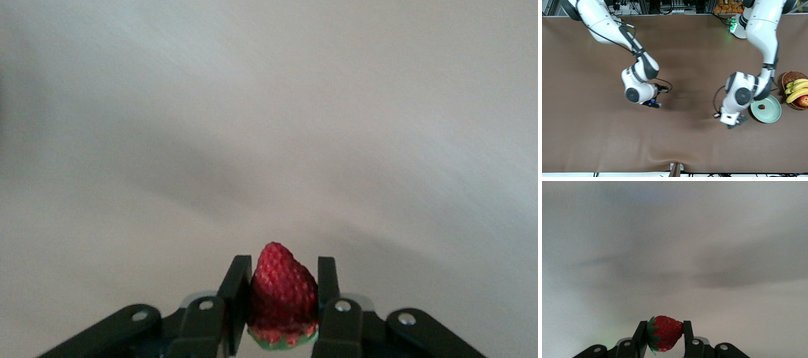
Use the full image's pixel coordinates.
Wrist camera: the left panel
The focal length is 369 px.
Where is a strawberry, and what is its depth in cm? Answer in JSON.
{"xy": [282, 298], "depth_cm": 13.9}
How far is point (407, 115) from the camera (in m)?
0.240
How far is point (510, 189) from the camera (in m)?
0.246
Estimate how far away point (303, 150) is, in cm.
24.4
